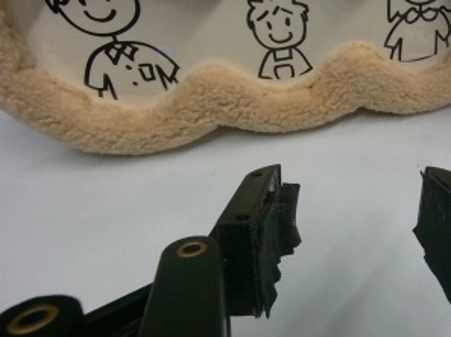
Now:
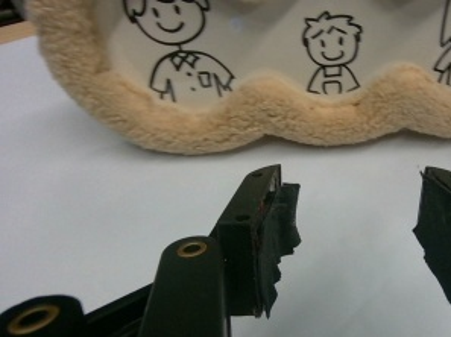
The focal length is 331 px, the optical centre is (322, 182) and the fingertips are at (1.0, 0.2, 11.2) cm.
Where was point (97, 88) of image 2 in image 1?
[20, 87]
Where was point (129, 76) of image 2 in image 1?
[59, 73]
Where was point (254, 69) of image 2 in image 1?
[199, 57]
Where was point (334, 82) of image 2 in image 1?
[286, 66]
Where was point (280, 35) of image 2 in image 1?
[223, 19]
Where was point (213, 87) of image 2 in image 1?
[157, 80]
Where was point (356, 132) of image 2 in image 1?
[313, 115]
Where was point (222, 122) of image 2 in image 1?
[170, 115]
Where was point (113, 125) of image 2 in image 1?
[45, 128]
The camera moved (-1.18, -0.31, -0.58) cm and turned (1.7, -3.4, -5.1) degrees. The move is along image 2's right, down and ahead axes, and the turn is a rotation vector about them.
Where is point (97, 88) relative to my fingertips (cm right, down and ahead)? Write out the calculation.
Same point in image 1: (20, 87)
Lens distortion: small
Without the rotation = (20, 87) rotated by (-1.7, 3.4, 5.1) degrees = (65, 78)
Parallax in x = 65 - 97 = -32 px
Pixels from centre = 65 - 322 = -257 px
Depth = (focal length · move right - pixels from centre · move ahead) / parallax = (331 · (-1.18) - (-257) · (-0.58)) / (-32) = (-390.58 - 149.06) / (-32) = -539.64 / (-32) = 16.9 cm
Right of the camera ≈ -11.6 cm
Down from the camera ≈ -4.9 cm
From the fingertips = (right, down, depth) - fingertips = (-11.6, -4.9, 16.9) - (1.0, 0.2, 11.2) = (-12.6, -5.1, 5.7) cm
If I closed now, would that point be between the fingertips? no
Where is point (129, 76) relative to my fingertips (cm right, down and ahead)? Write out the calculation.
Same point in image 1: (59, 73)
Lens distortion: small
Without the rotation = (59, 73) rotated by (-1.7, 3.4, 5.1) degrees = (102, 67)
Parallax in x = 102 - 129 = -27 px
Pixels from centre = 102 - 322 = -220 px
Depth = (focal length · move right - pixels from centre · move ahead) / parallax = (331 · (-1.18) - (-220) · (-0.58)) / (-27) = (-390.58 - 127.6) / (-27) = -518.18 / (-27) = 19.2 cm
Right of the camera = (x - centre x) · depth / focal length = (129 - 322) · 19.2 / 331 = -11.2 cm
Down from the camera = (y - centre y) · depth / focal length = (76 - 182) · 19.2 / 331 = -6.1 cm
From the fingertips = (right, down, depth) - fingertips = (-11.2, -6.1, 19.2) - (1.0, 0.2, 11.2) = (-12.2, -6.3, 8.0) cm
If I closed now, would that point be between the fingertips? no
